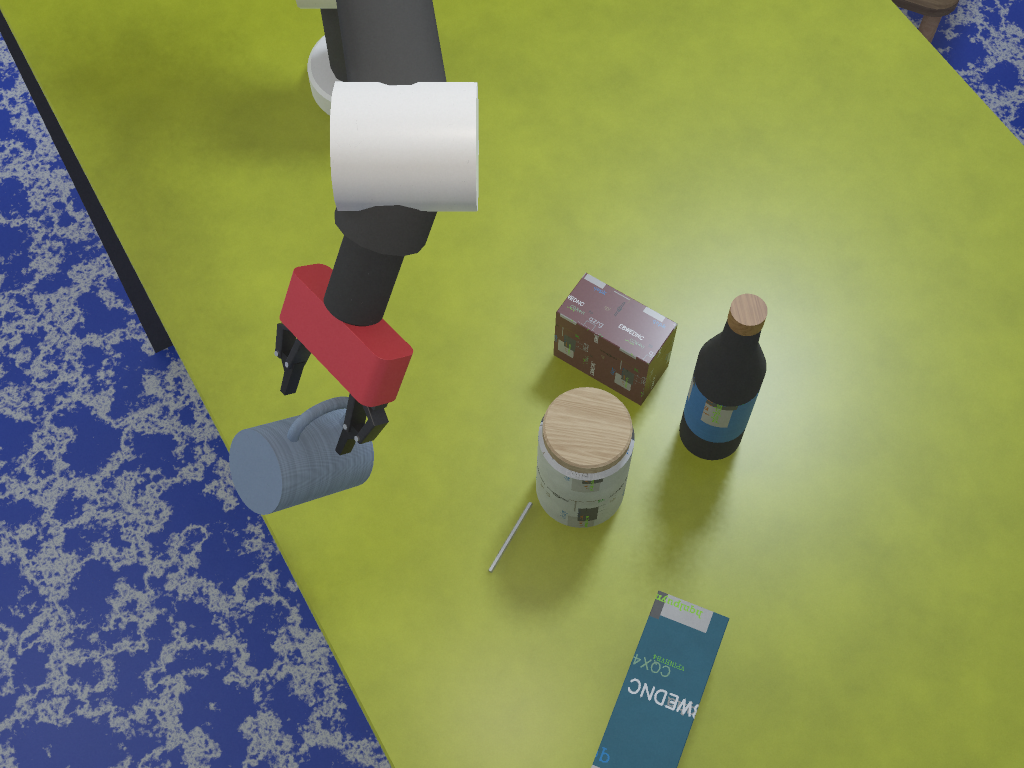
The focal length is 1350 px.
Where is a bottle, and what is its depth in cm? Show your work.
Location: (726, 383)
Opposite edges: (695, 365), (760, 387)
Size in the image = √((760 − 695)² + (387 − 365)²) = 69 px
Physical size ≈ 5.8 cm
Distance from the camera = focal length × physical size ÷ size in the image = 1350 × 5.8 ÷ 69 = 113.5 cm
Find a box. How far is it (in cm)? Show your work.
Location: (613, 338)
Opposite edges: (560, 307), (666, 368)
Size in the image = √((666 − 560)² + (368 − 307)²) = 122 px
Physical size ≈ 12.0 cm
Distance from the camera = focal length × physical size ÷ size in the image = 1350 × 12.0 ÷ 122 = 132.8 cm
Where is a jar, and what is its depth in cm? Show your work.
Location: (584, 457)
Opposite edges: (538, 450), (629, 463)
Size in the image = √((629 − 538)² + (463 − 450)²) = 92 px
Physical size ≈ 7.8 cm
Distance from the camera = focal length × physical size ÷ size in the image = 1350 × 7.8 ÷ 92 = 114.5 cm
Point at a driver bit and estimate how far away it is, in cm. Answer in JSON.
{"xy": [510, 537], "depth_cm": 124.1}
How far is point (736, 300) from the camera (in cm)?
109.4
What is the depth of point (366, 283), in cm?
100.1
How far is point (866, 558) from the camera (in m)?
1.237
